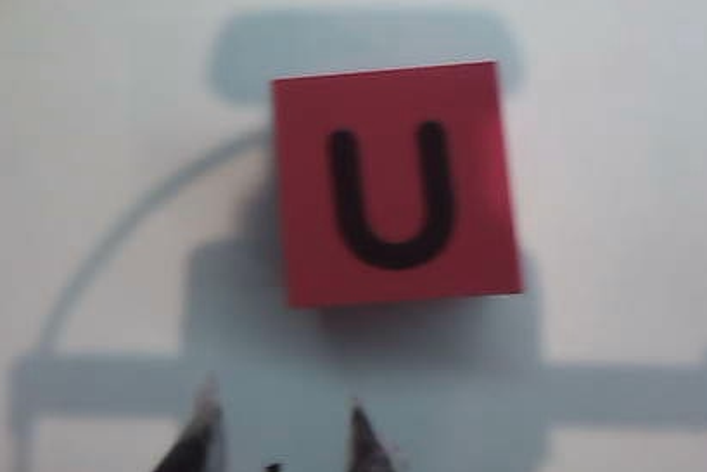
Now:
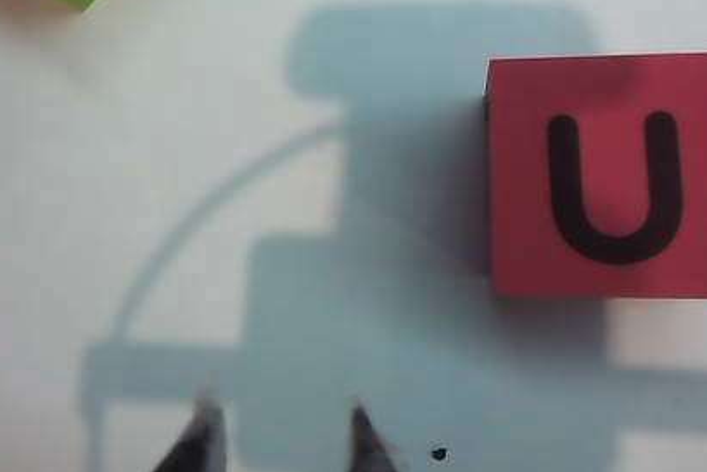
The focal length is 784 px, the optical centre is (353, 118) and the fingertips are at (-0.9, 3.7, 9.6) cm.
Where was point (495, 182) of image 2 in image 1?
[282, 199]
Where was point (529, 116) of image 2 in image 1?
[311, 133]
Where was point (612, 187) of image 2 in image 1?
[390, 197]
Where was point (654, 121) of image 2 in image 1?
[426, 132]
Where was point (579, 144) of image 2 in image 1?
[359, 158]
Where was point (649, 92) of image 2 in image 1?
[418, 104]
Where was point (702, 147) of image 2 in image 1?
[469, 154]
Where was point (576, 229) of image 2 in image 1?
[362, 239]
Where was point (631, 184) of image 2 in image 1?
[408, 193]
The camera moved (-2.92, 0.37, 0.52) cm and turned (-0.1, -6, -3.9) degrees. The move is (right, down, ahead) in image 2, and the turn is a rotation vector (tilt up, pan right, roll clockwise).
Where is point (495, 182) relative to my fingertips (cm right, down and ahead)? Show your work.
Match in image 1: (282, 199)
Lens distortion: small
With the camera's turn undone = (282, 199) rotated by (0.1, 6, 3.9) degrees = (359, 195)
Shift in x = 359 - 495 = -136 px
Pixels from centre = 359 - 353 = 6 px
Depth = (focal length * move right - pixels from centre * move ahead) / shift = (784 * (-2.92) - 6 * 0.52) / (-136) = (-2289.28 - 3.12) / (-136) = -2292.4 / (-136) = 16.9 cm
Right of the camera = (x - centre x) * depth / focal length = (495 - 353) * 16.9 / 784 = 3.1 cm
Down from the camera = (y - centre y) * depth / focal length = (182 - 118) * 16.9 / 784 = 1.4 cm
Offset = (right, down, depth) - fingertips = (3.1, 1.4, 16.9) - (-0.9, 3.7, 9.6) = (4.0, -2.3, 7.3) cm
Between the fingers? no
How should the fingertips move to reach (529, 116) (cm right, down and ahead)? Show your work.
Match in image 1: (311, 133)
Lens distortion: small
With the camera's turn undone = (311, 133) rotated by (0.1, 6, 3.9) degrees = (392, 132)
Shift in x = 392 - 529 = -137 px
Pixels from centre = 392 - 353 = 39 px
Depth = (focal length * move right - pixels from centre * move ahead) / shift = (784 * (-2.92) - 39 * 0.52) / (-137) = (-2289.28 - 20.28) / (-137) = -2309.56 / (-137) = 16.9 cm
Right of the camera = (x - centre x) * depth / focal length = (529 - 353) * 16.9 / 784 = 3.8 cm
Down from the camera = (y - centre y) * depth / focal length = (116 - 118) * 16.9 / 784 = 0.0 cm
Offset = (right, down, depth) - fingertips = (3.8, 0.0, 16.9) - (-0.9, 3.7, 9.6) = (4.7, -3.7, 7.3) cm
Between the fingers? no
